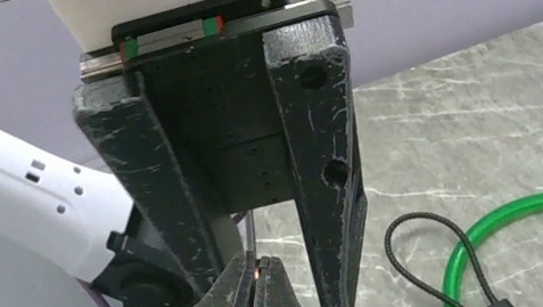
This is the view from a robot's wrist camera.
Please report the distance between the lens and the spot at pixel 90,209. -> 37.7 cm
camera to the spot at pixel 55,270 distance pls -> 61.8 cm
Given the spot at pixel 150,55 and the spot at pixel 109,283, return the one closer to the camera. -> the spot at pixel 150,55
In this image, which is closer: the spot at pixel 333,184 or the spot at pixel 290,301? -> the spot at pixel 290,301
